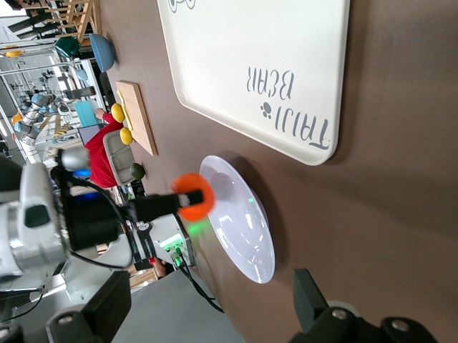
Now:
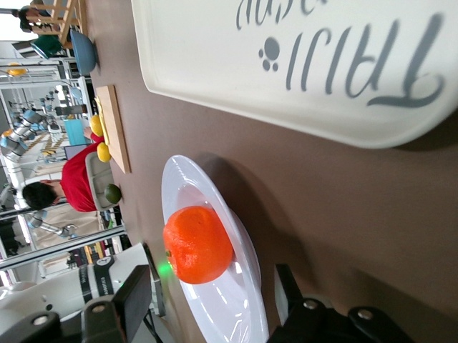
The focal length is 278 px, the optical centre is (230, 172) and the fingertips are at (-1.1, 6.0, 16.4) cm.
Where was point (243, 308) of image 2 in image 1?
[259, 241]
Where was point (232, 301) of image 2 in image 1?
[252, 239]
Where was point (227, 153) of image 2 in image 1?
[244, 154]
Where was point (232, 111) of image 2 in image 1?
[247, 136]
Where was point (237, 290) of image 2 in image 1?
[255, 232]
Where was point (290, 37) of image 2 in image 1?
[276, 106]
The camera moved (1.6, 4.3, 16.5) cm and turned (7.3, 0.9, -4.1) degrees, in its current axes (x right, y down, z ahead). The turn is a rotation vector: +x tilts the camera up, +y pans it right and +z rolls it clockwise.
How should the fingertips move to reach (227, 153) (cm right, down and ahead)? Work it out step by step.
Same point in image 1: (244, 154)
Lens distortion: small
With the camera's turn undone = (244, 154) rotated by (-7.3, -0.9, 4.1) degrees = (240, 190)
Parallax in y = 190 - 153 = 37 px
Pixels from centre = 190 - 172 = 18 px
Depth = (focal length × move down - pixels from centre × move ahead) / parallax = (278 × 4.3 - 18 × 16.5) / 37 = (1195.4 - 297) / 37 = 898.4 / 37 = 24.3 cm
Right of the camera = (x - centre x) × depth / focal length = (227 - 230) × 24.3 / 278 = -0.3 cm
Down from the camera = (y - centre y) × depth / focal length = (153 - 172) × 24.3 / 278 = -1.7 cm
From the fingertips = (right, down, depth) - fingertips = (-0.3, -1.7, 24.3) - (-1.1, 6.0, 16.4) = (0.8, -7.7, 7.9) cm
Between the fingers? no
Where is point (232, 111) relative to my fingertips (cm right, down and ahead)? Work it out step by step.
Same point in image 1: (247, 136)
Lens distortion: small
With the camera's turn undone = (247, 136) rotated by (-7.3, -0.9, 4.1) degrees = (244, 173)
Parallax in y = 173 - 111 = 62 px
Pixels from centre = 173 - 172 = 1 px
Depth = (focal length × move down - pixels from centre × move ahead) / parallax = (278 × 4.3 - 1 × 16.5) / 62 = (1195.4 - 16.5) / 62 = 1178.9 / 62 = 19.0 cm
Right of the camera = (x - centre x) × depth / focal length = (232 - 230) × 19.0 / 278 = 0.1 cm
Down from the camera = (y - centre y) × depth / focal length = (111 - 172) × 19.0 / 278 = -4.2 cm
From the fingertips = (right, down, depth) - fingertips = (0.1, -4.2, 19.0) - (-1.1, 6.0, 16.4) = (1.2, -10.2, 2.6) cm
Between the fingers? no
